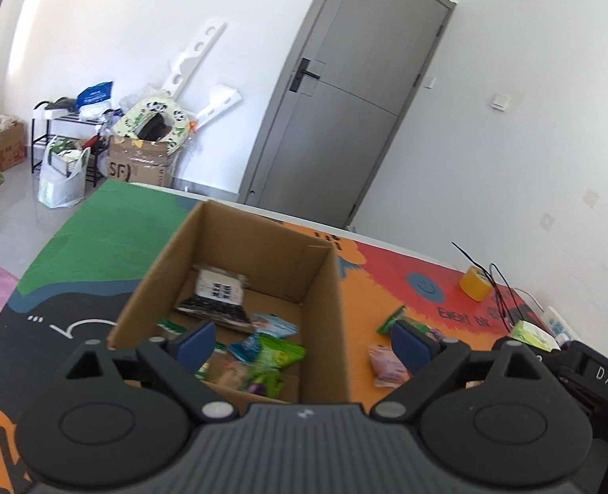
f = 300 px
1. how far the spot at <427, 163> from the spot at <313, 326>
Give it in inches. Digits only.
59.0
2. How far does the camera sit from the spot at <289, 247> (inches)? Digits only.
12.8
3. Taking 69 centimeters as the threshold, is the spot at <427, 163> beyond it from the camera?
Yes.
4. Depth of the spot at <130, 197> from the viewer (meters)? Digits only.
0.428
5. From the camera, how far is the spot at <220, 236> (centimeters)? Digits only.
31.7
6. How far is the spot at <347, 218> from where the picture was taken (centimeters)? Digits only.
225.3
